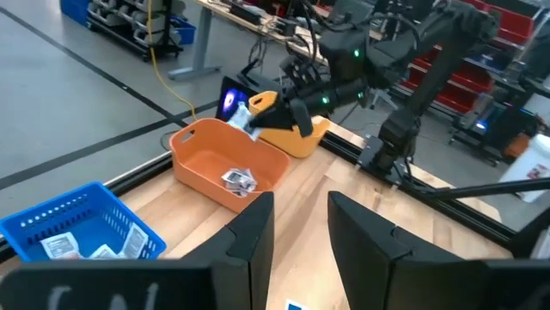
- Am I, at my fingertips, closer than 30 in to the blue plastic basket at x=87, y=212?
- Yes
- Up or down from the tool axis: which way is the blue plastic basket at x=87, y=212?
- Down
